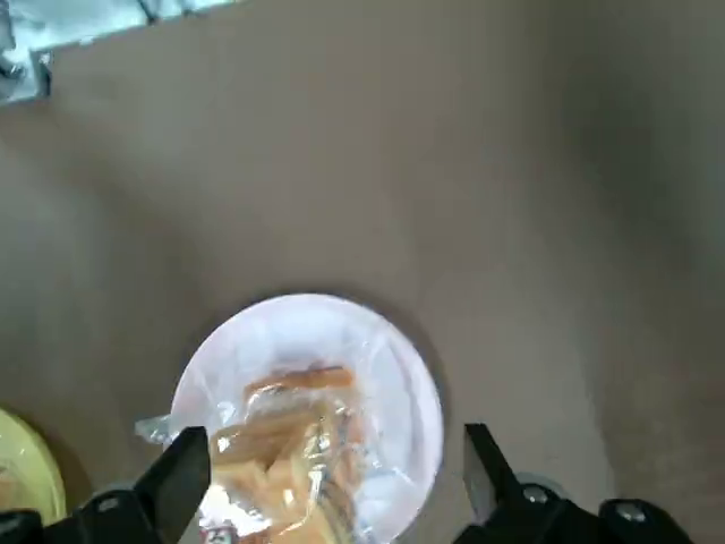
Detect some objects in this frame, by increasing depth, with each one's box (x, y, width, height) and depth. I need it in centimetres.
yellow plate: [0, 410, 66, 115]; 30.8 cm
white plate: [171, 294, 272, 248]; 31.9 cm

